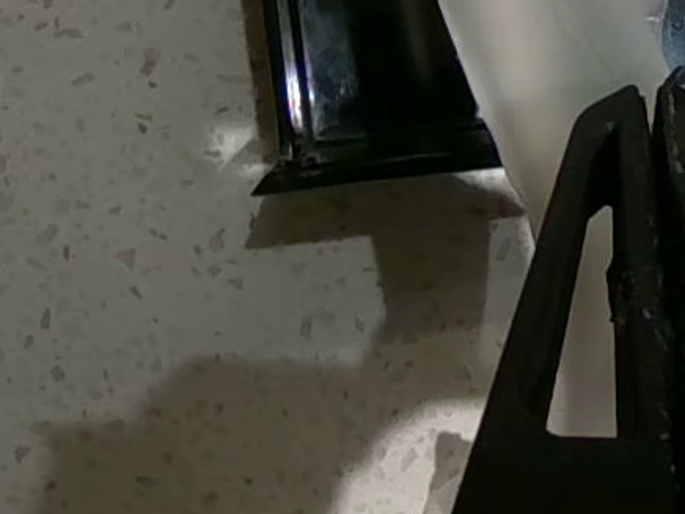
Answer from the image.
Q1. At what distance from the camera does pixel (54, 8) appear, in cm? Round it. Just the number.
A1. 25

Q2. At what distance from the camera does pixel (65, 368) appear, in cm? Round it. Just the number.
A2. 26

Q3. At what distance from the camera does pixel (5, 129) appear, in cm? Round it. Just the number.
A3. 25

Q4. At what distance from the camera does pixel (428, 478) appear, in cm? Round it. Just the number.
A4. 26

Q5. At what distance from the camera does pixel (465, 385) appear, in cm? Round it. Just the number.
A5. 26

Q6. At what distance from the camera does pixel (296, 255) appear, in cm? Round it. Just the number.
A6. 25

